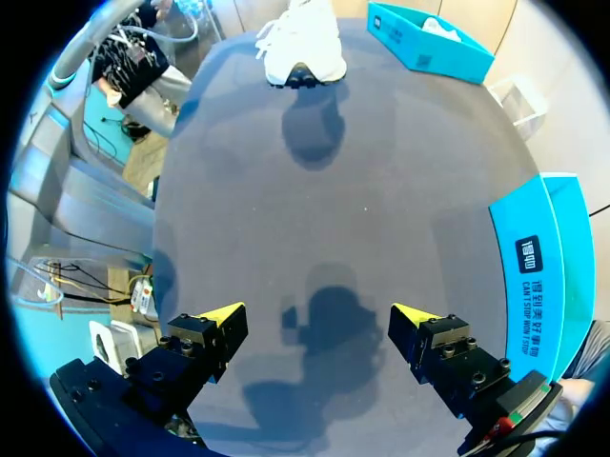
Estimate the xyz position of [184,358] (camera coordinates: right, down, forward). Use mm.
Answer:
(-50, 47, 52)

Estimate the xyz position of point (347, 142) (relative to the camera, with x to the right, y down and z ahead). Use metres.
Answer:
(0.049, -0.156, 0.313)

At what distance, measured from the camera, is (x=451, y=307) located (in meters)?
0.242

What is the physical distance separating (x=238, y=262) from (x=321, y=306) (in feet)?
0.448

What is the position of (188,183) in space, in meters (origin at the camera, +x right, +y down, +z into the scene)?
(-0.253, -0.099, 0.321)

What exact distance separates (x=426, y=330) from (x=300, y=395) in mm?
266

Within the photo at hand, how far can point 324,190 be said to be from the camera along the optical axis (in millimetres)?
296

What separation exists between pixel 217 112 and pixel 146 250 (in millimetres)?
591

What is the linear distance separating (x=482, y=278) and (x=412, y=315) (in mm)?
275

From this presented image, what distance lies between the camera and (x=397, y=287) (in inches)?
10.13

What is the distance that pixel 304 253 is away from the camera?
10.91 inches

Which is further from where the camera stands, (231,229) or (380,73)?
(380,73)

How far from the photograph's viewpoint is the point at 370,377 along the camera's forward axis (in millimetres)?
230

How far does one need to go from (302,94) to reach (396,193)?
0.939 ft

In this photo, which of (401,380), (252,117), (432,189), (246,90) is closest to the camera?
(401,380)

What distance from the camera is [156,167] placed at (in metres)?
1.301

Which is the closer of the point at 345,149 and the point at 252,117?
the point at 345,149

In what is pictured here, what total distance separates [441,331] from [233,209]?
0.310 meters

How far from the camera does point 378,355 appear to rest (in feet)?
0.778

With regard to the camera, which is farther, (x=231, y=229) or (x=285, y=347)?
(x=231, y=229)

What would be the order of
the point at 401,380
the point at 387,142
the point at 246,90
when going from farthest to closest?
the point at 246,90 > the point at 387,142 > the point at 401,380

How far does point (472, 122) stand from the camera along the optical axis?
1.031 ft

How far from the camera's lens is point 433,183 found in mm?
287
